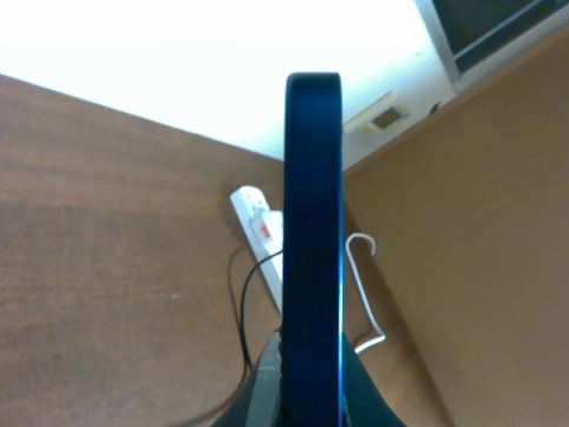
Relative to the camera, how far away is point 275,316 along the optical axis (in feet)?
1.756

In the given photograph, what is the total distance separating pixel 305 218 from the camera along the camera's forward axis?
0.068 m

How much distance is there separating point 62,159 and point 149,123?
15.6 cm

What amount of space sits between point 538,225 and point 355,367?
85.9 centimetres

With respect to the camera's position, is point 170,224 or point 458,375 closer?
point 170,224

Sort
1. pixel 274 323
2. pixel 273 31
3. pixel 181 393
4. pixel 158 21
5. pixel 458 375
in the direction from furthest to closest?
pixel 458 375 → pixel 274 323 → pixel 273 31 → pixel 158 21 → pixel 181 393

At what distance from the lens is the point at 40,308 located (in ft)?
1.030

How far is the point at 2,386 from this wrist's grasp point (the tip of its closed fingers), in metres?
0.276

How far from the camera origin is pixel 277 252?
557mm

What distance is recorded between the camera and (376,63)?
2.059 ft

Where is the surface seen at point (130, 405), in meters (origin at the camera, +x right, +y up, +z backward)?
(-0.127, -0.160, -0.328)

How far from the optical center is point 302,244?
0.068m

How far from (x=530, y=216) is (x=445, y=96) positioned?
1.050 feet

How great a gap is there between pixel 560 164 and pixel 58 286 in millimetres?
873

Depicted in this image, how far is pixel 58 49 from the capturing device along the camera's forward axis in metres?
0.394

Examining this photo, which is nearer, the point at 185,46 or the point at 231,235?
the point at 185,46

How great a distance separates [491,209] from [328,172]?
86.9cm

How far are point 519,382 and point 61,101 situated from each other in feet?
3.067

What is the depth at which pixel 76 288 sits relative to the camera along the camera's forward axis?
0.343 metres

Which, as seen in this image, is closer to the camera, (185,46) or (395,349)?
(185,46)

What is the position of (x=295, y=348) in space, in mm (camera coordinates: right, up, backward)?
(2, -23, -67)

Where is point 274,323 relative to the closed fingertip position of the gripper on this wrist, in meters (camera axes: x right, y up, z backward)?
(-0.019, -0.115, -0.429)

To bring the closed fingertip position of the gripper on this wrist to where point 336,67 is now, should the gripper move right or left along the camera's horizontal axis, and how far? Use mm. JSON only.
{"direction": "right", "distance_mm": 75}

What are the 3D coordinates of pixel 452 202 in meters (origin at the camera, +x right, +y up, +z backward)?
(0.389, 0.026, -0.865)

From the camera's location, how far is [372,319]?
76.7 centimetres

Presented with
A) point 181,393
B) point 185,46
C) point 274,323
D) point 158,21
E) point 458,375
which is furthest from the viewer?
point 458,375

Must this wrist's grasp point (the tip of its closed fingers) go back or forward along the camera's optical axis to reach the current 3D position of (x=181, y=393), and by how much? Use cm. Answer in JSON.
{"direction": "forward", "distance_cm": 27.4}
